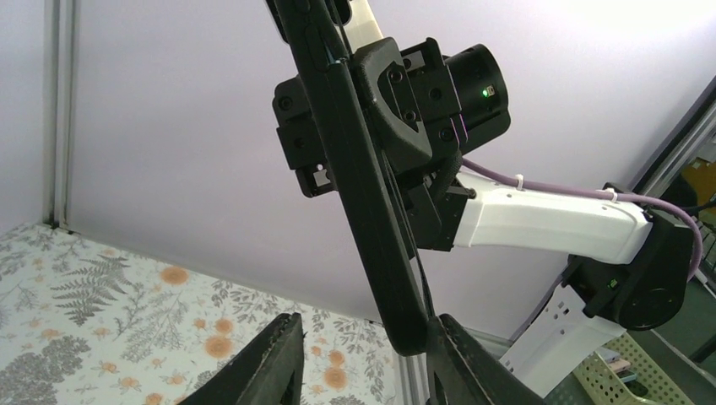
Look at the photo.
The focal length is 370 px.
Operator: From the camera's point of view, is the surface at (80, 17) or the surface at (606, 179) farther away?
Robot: The surface at (606, 179).
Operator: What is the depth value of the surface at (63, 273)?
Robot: 58.0 centimeters.
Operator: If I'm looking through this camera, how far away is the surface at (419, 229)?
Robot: 28.9 centimeters.
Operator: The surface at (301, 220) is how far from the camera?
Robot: 71.8 centimeters.
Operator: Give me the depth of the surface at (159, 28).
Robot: 56.6 centimeters.
